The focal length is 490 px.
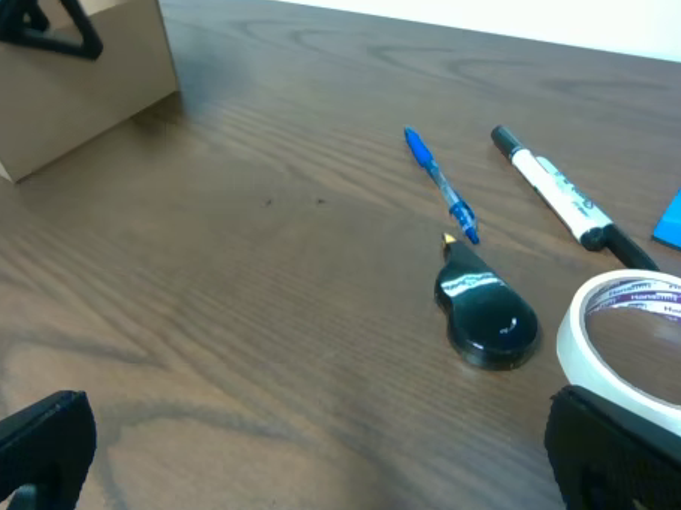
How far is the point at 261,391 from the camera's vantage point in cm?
25.3

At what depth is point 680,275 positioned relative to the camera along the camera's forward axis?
304mm

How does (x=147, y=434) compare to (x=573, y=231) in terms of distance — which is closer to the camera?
(x=147, y=434)

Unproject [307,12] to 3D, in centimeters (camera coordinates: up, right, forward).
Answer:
(32.4, -4.4, 64.0)

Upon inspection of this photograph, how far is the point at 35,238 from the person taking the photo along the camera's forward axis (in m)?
0.338

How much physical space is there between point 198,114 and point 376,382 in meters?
0.323

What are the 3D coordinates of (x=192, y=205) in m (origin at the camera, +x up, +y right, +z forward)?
(0.037, -0.112, 0.361)

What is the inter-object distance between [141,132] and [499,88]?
34.3 cm

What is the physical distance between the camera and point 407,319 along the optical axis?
284mm

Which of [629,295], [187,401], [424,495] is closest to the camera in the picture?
[424,495]

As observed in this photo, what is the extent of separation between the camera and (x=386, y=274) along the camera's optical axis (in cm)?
30.9

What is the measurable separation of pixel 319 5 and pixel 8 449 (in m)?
0.701

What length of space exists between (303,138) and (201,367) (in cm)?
23.2

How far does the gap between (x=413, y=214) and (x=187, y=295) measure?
16.5 cm

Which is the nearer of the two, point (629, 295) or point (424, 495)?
point (424, 495)

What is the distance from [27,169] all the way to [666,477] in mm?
454

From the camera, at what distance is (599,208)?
34.9cm

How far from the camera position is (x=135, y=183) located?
38.3cm

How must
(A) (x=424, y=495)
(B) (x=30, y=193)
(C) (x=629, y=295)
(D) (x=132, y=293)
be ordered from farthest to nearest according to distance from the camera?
(B) (x=30, y=193)
(D) (x=132, y=293)
(C) (x=629, y=295)
(A) (x=424, y=495)

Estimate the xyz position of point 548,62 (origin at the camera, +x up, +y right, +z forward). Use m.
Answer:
(0.203, 0.217, 0.515)

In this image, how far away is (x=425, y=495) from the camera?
0.712 feet

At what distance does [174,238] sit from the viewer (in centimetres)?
33.6

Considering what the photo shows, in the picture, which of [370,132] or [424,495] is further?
[370,132]
